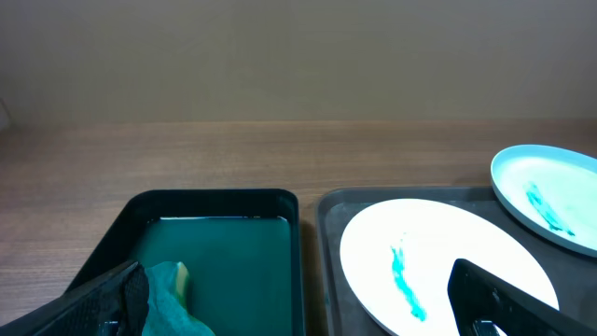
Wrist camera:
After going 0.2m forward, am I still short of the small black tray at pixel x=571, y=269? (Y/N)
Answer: N
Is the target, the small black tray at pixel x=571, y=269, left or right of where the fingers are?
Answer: right
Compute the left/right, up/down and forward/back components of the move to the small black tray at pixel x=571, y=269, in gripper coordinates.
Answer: 0.277m to the right, 0.153m down and 0.159m forward
